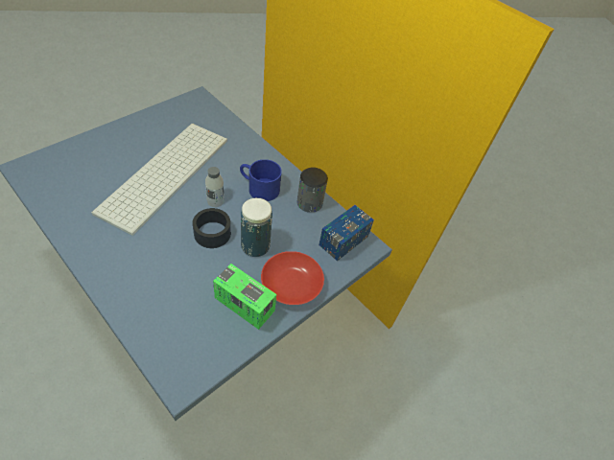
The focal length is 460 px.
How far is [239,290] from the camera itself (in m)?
1.028

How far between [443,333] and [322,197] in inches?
42.85

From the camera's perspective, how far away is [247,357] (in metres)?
1.015

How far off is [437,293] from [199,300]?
4.522 feet

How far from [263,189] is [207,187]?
149 mm

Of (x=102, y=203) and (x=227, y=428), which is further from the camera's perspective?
(x=227, y=428)

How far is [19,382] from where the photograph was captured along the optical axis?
1715mm

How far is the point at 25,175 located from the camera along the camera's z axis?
1.268 meters

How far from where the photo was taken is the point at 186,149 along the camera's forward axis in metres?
1.376

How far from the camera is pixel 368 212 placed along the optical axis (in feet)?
5.634

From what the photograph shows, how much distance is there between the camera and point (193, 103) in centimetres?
153.9

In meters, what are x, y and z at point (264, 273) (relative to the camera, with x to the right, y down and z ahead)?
(-0.104, 0.106, 1.126)

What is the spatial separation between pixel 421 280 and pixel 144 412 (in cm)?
131.2

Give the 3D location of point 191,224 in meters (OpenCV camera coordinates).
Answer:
(-0.305, -0.014, 1.225)

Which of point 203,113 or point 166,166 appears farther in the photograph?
point 203,113

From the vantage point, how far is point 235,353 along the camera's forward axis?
1019 millimetres

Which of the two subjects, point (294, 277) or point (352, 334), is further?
point (352, 334)
